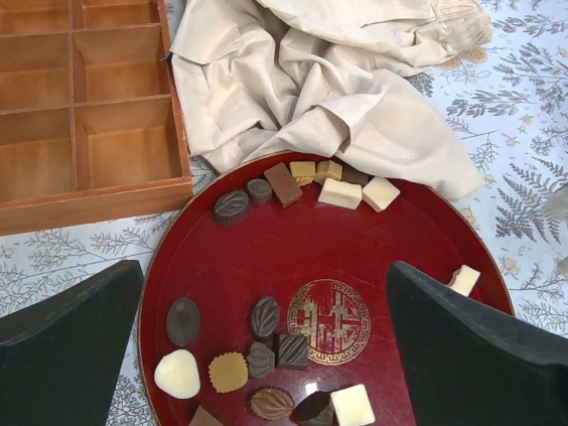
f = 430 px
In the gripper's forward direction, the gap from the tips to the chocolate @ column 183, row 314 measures 2.8 in.
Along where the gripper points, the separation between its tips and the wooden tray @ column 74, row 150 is 7.2 in.
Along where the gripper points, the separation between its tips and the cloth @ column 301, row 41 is 12.6 in.
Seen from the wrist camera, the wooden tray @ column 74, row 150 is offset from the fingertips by 6.2 in to the left.
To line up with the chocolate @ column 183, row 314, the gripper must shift left.
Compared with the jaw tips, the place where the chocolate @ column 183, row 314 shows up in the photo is lower.
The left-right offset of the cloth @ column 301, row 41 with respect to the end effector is 1.3 in to the right.
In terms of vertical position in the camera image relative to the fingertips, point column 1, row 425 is further down.
